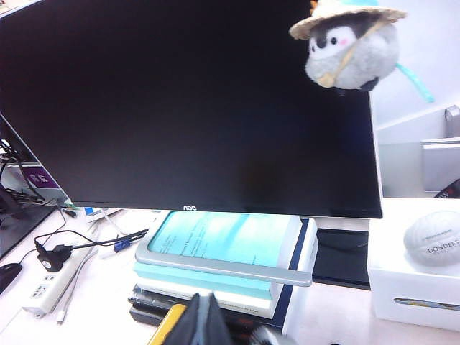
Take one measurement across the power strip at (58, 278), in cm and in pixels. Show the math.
Real size ≈ 5.2 cm
Edges: (49, 272), (68, 285)
Size in pixels = √((68 − 49)² + (285 − 272)²) = 23 px
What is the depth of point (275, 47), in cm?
28.3
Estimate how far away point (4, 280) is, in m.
0.79
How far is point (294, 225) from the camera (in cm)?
54.7
